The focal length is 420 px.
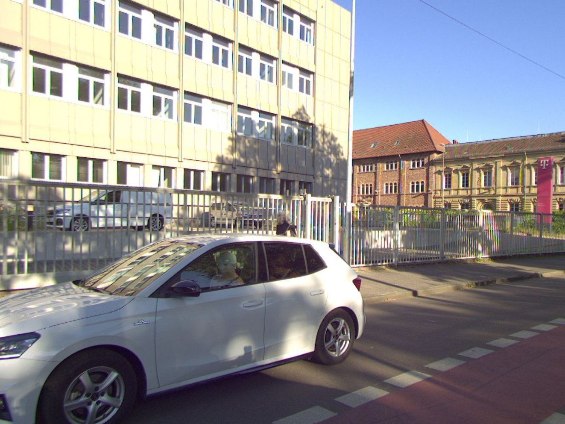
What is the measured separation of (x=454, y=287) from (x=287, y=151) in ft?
91.8

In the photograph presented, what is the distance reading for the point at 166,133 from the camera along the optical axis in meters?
29.2

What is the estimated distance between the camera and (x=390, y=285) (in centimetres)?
977

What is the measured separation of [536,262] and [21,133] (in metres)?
25.4

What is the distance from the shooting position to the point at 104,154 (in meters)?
26.3

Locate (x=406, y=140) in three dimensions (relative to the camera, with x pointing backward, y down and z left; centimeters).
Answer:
(-6552, -1061, -1934)

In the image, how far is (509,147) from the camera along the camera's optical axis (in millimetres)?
53818

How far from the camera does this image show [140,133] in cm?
2797

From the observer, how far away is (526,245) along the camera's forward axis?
1897 centimetres

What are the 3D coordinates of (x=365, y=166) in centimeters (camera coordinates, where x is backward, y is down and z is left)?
(-6941, -722, -1368)

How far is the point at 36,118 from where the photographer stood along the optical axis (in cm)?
2383

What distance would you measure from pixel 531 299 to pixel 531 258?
998 cm

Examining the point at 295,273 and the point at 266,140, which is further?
the point at 266,140

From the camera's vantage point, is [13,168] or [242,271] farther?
[13,168]

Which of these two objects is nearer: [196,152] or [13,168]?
[13,168]

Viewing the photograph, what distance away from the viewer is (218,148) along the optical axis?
32.2 meters

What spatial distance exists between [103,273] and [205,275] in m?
1.04

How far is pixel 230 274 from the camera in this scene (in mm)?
4125

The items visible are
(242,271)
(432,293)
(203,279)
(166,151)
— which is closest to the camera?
(242,271)

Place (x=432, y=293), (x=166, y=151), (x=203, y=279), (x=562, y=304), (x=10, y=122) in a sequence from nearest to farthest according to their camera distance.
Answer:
(x=203, y=279)
(x=562, y=304)
(x=432, y=293)
(x=10, y=122)
(x=166, y=151)

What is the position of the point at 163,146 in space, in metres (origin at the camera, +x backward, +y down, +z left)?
(-28.90, -4.23, 7.99)

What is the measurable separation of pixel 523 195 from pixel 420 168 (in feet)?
48.3

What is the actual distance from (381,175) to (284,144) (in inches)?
1337
